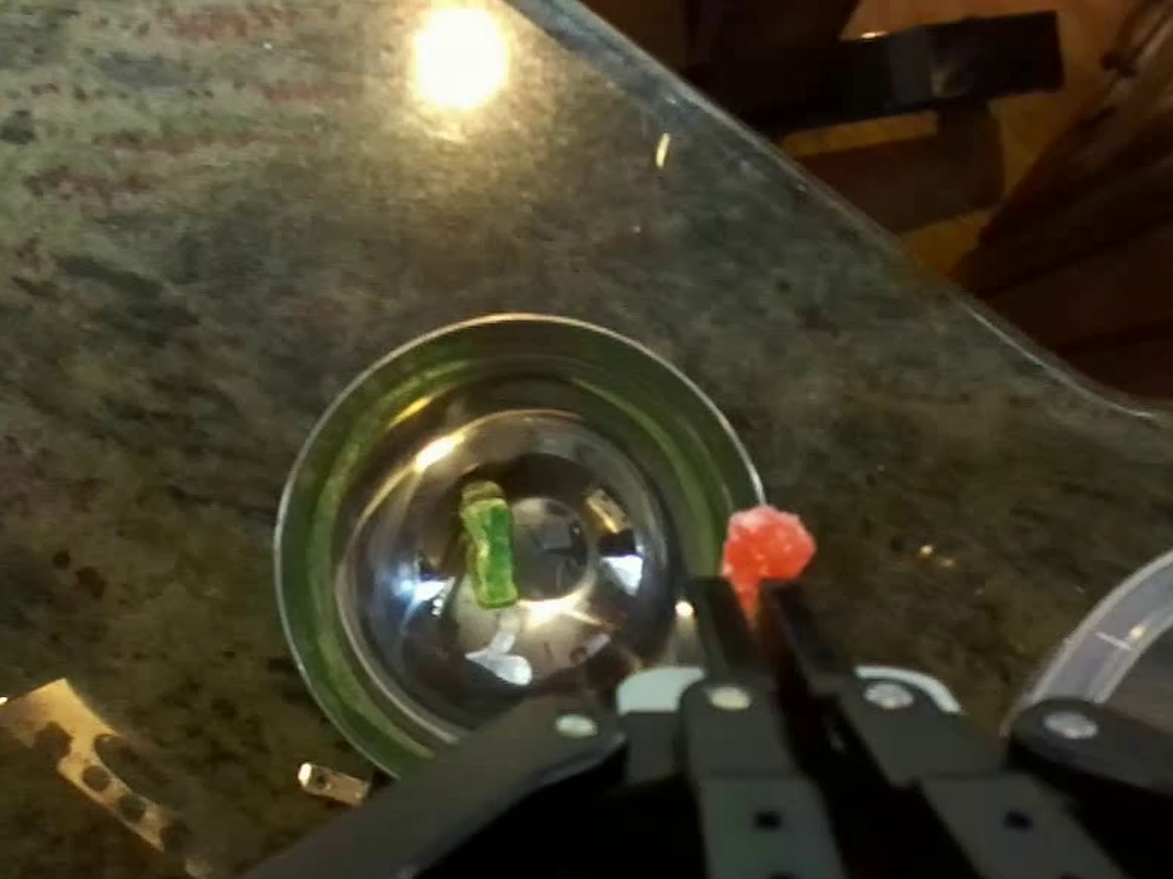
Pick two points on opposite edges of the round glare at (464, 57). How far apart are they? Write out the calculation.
Actual span ~ 2.8 cm
Opposite edges: (413, 57), (508, 57)
Apparent span = 508 - 413 = 95 px
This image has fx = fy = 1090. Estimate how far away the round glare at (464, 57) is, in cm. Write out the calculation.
Depth = focal length * actual span / apparent span = 1090 * 2.8 / 95 = 32.1 cm
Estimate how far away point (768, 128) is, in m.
1.123
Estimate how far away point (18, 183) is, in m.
0.326
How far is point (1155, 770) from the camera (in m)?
0.112
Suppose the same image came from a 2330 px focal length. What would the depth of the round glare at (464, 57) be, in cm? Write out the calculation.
Depth = focal length * actual span / apparent span = 2330 * 2.8 / 95 = 68.7 cm
